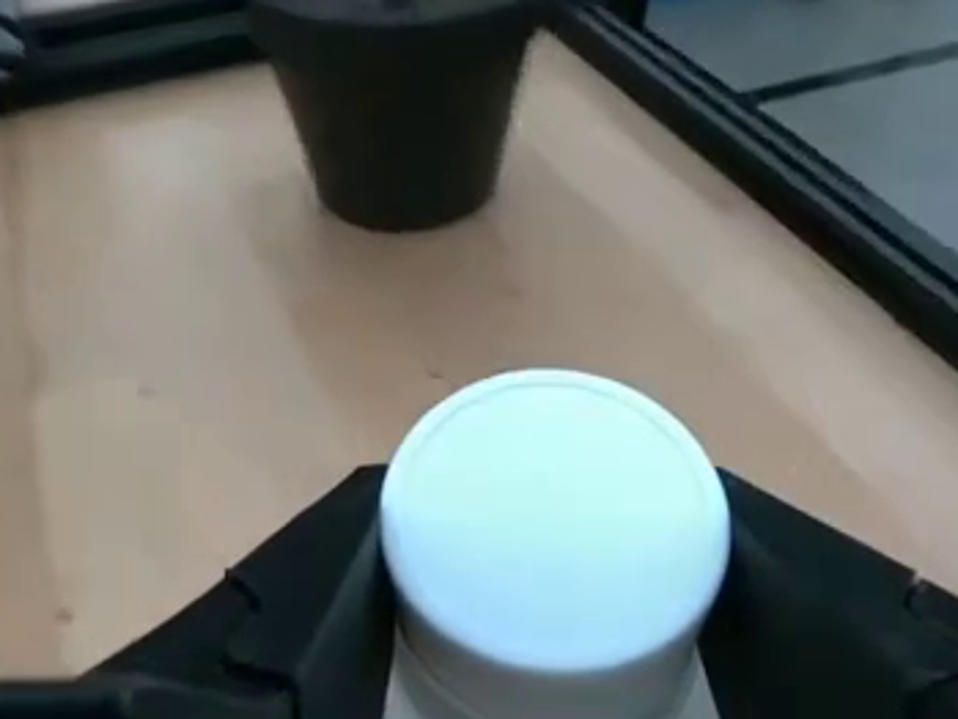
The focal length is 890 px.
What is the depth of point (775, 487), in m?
0.277
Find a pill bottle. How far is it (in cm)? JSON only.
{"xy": [555, 533], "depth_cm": 8.6}
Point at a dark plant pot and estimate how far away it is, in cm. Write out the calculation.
Position in the image: (404, 67)
Edge pixels: (275, 69), (520, 69)
Size in pixels = 520 - 275 = 245 px
Real size ≈ 9.0 cm
Depth = focal length × real size / size in pixels = 890 × 9.0 / 245 = 32.7 cm
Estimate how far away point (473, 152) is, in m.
0.350
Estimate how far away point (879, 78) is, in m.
2.194
